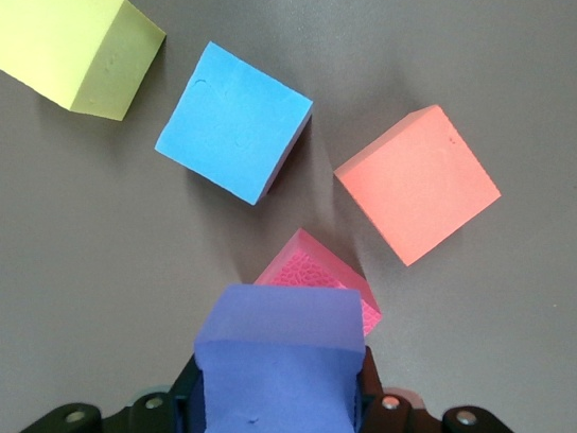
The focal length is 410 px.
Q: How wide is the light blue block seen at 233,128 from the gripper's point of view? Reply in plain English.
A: The physical width of the light blue block seen at 233,128 comes out to 6.0 cm.
